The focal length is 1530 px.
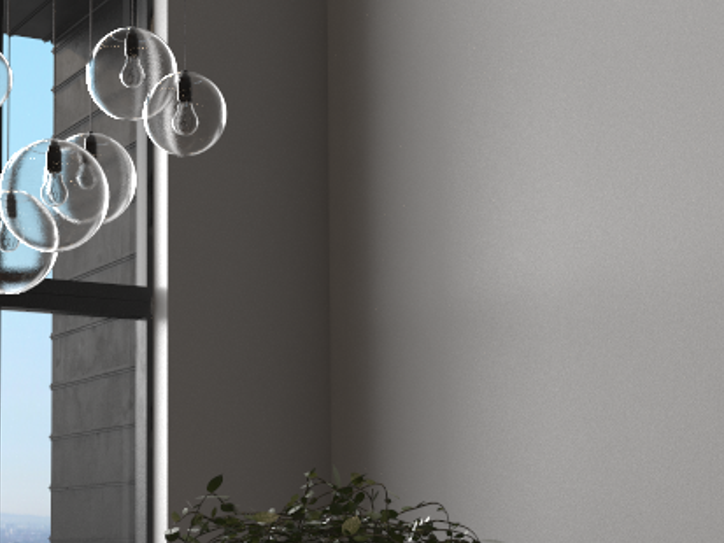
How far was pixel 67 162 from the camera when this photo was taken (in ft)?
10.4

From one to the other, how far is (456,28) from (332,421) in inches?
82.1

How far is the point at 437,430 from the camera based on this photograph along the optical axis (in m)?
7.28

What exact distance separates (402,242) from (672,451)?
6.84 feet

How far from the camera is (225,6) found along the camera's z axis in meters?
8.10

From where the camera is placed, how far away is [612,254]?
6.41 meters

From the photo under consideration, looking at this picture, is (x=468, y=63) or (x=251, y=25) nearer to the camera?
(x=468, y=63)

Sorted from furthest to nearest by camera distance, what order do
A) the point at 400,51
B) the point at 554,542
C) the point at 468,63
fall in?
the point at 400,51 > the point at 468,63 > the point at 554,542

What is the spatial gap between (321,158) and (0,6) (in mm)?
1859

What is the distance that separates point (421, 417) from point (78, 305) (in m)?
1.78

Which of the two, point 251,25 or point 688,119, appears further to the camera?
point 251,25

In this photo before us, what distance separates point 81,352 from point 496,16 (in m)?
2.56

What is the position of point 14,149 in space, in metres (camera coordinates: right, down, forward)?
(-1.73, -0.61, 7.61)

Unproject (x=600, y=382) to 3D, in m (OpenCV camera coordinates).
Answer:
(0.96, 0.46, 6.39)

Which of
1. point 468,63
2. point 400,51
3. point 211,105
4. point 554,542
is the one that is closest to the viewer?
point 211,105

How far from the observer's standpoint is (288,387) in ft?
26.1

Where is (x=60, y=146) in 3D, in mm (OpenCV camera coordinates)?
(-629, -263, 3194)

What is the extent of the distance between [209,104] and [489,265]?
12.5 feet

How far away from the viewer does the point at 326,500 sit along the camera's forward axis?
7.97 metres

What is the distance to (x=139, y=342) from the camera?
25.6ft

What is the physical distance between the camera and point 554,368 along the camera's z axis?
663 cm

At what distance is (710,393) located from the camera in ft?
19.3

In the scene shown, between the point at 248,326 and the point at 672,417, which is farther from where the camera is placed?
the point at 248,326
